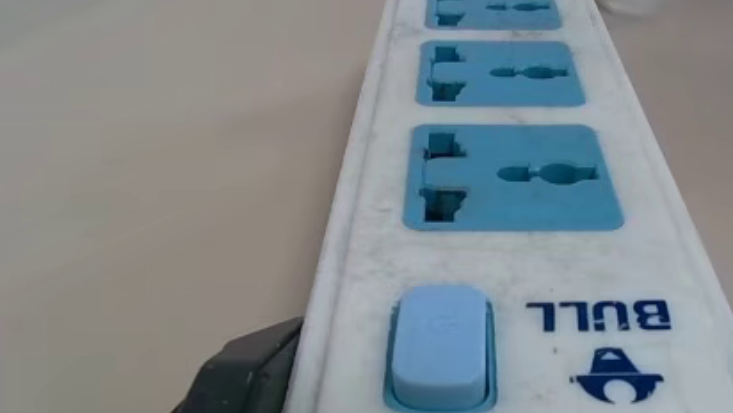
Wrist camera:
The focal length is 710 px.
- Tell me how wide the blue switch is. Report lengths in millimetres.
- 11 mm
